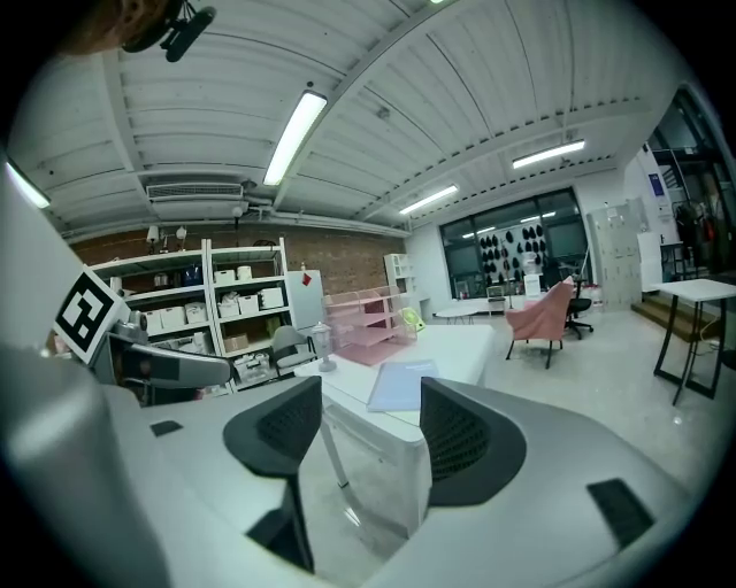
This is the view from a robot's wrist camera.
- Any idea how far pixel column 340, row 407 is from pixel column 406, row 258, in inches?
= 187.7
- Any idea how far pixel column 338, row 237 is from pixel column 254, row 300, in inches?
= 91.6
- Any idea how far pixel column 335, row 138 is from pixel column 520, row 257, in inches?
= 171.3
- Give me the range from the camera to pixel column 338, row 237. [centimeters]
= 374.2
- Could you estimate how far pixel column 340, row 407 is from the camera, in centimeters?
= 40.3
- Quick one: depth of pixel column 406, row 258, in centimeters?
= 482.6
